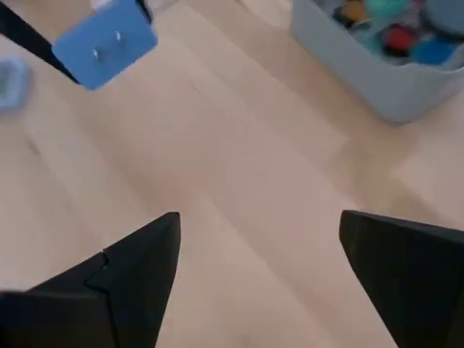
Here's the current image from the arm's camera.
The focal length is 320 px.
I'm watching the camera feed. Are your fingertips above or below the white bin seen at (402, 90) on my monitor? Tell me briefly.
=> The fingertips appear below the white bin seen at (402, 90) in the picture.
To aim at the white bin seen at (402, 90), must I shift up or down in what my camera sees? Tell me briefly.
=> In the picture, up.
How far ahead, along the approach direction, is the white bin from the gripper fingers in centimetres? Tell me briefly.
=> That'd be 17.8cm.
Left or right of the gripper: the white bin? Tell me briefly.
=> Going by the photo, right.
